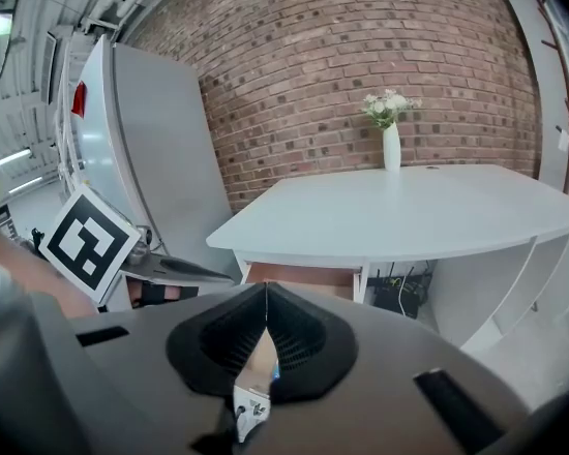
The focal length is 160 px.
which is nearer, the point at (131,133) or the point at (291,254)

the point at (291,254)

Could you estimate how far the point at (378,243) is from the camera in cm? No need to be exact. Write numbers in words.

twenty-two centimetres

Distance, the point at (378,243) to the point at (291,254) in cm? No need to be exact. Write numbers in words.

fourteen centimetres

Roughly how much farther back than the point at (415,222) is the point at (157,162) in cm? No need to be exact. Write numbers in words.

nineteen centimetres

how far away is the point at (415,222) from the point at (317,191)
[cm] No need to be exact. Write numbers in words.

thirty-two centimetres

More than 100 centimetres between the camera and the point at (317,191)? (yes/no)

no

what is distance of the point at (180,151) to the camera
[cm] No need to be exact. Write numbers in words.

fifty-four centimetres

